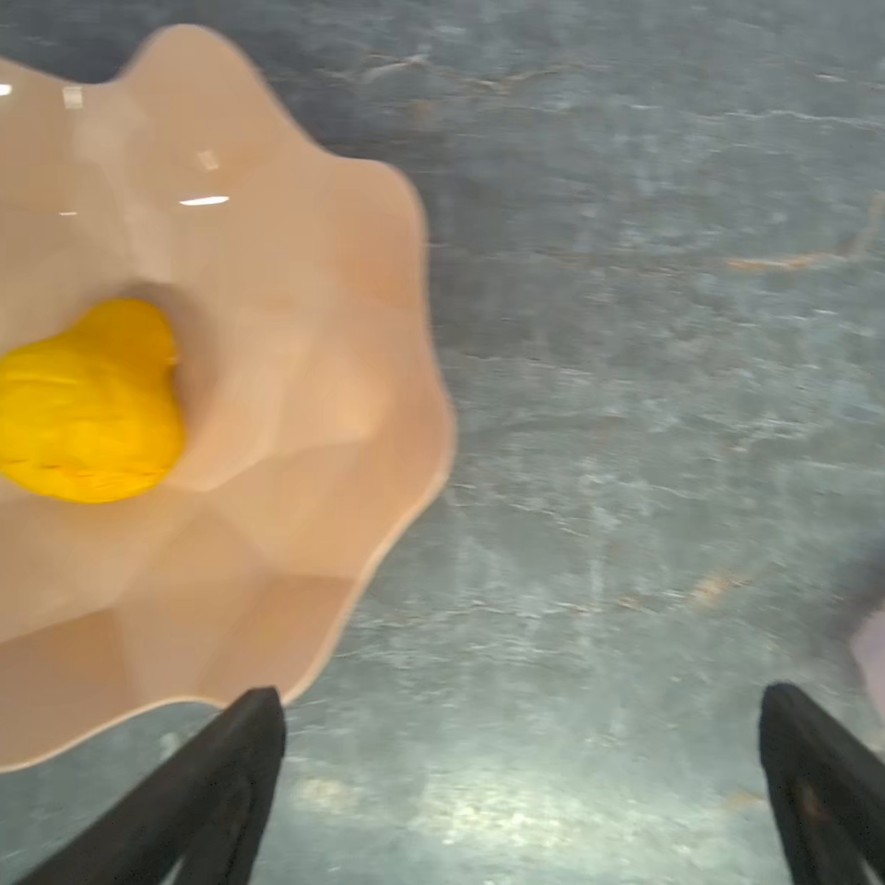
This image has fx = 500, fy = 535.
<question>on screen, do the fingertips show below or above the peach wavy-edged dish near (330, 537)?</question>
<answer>below</answer>
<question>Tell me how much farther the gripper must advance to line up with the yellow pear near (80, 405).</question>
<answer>11.0 cm</answer>
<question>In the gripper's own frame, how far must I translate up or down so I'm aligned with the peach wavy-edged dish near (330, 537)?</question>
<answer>4.5 cm down</answer>
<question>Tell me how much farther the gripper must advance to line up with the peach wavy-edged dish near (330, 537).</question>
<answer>11.1 cm</answer>
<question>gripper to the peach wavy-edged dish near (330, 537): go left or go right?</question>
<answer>left</answer>
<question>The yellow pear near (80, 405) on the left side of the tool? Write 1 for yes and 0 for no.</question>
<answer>1</answer>
